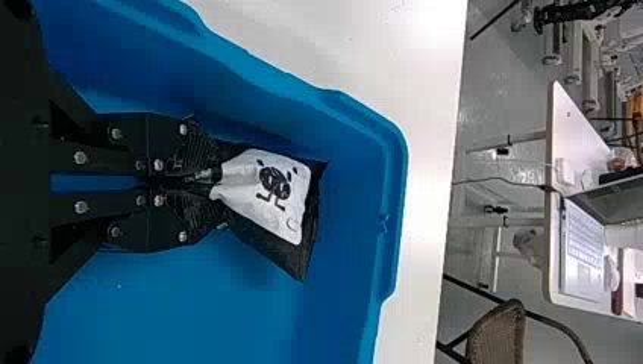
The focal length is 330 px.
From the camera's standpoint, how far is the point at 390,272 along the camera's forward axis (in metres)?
0.23

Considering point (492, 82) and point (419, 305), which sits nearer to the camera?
point (419, 305)

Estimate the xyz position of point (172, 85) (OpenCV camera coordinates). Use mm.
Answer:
(-88, -55, 188)

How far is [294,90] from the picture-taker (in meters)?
0.19

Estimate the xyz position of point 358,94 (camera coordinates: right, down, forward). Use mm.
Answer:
(32, -84, 323)

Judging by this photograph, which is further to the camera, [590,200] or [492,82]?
[492,82]

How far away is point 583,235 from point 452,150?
76.6cm

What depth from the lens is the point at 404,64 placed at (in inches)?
14.66

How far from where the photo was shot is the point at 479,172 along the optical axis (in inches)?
80.11

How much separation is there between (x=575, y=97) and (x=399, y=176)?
4.02m

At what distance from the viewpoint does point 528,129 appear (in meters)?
2.54

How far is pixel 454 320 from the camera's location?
175.8cm

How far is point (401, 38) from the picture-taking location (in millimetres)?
371

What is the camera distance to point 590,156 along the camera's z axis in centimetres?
105.7

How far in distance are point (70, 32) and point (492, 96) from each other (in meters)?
2.45

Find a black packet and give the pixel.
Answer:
[266,188]

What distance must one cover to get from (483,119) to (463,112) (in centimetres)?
23.5

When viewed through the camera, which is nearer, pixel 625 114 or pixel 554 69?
pixel 554 69
